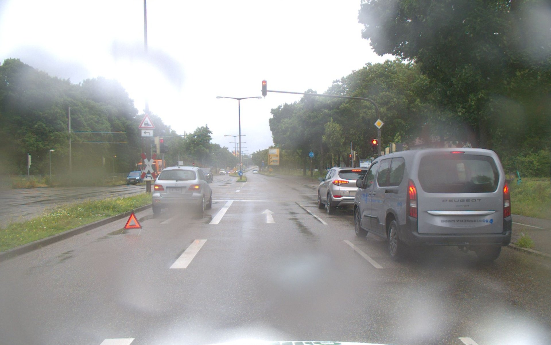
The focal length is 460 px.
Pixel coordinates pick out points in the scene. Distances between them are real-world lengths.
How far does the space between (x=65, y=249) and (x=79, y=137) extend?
247 ft

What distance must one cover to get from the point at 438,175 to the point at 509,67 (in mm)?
12458

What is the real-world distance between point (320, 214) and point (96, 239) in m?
7.57

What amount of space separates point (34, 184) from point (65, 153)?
57.5 feet

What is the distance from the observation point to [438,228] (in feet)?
23.5

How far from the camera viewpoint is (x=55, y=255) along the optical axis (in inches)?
329

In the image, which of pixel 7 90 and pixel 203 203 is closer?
pixel 203 203

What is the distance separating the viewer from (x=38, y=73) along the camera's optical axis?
71159mm

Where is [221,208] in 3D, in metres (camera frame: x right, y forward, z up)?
(-2.36, 18.54, -1.45)

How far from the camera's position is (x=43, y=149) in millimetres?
67048

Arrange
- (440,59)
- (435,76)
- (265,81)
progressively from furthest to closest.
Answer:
(265,81) → (435,76) → (440,59)

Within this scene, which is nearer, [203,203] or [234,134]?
[203,203]

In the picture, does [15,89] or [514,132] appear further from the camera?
[15,89]

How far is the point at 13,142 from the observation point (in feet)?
212

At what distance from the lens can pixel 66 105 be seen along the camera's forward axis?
2981 inches

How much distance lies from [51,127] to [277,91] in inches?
2143

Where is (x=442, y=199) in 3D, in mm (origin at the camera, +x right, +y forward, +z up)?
(2524, 7204, -445)

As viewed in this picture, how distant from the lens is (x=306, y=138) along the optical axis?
63.7 meters

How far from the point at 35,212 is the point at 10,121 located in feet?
211

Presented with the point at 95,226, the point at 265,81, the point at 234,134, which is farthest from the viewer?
the point at 234,134

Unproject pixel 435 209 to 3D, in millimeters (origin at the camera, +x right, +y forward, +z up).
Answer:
(2419, 7213, -585)

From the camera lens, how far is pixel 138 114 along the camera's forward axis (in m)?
23.7

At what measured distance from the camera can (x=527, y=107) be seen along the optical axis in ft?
52.6
